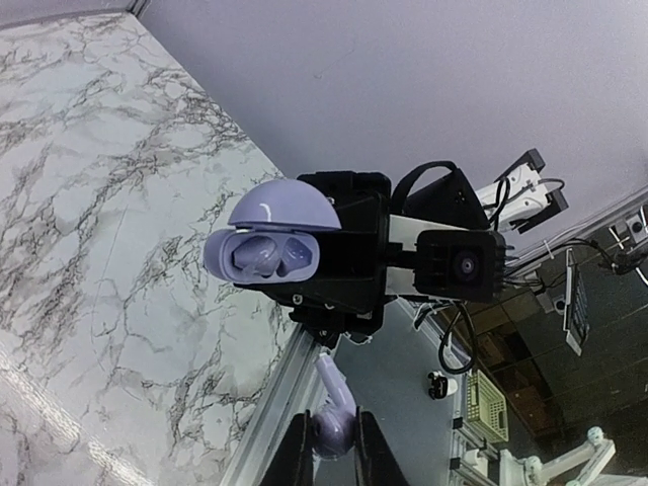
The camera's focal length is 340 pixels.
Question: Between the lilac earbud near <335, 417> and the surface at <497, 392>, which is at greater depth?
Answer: The surface at <497, 392>

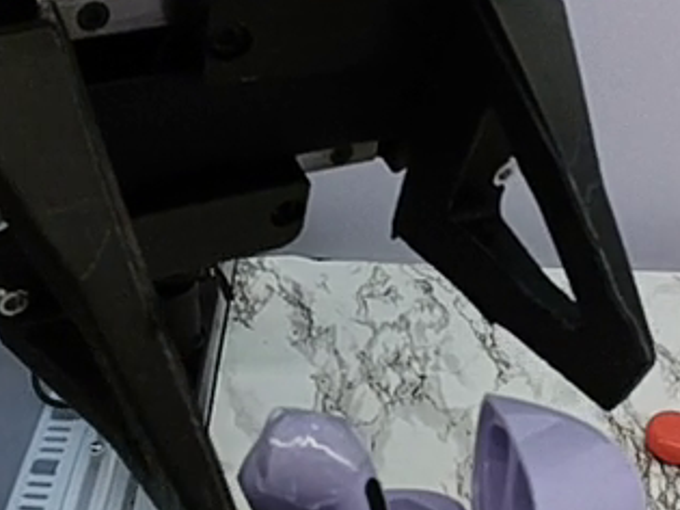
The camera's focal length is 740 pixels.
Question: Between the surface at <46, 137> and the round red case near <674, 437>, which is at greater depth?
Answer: The round red case near <674, 437>

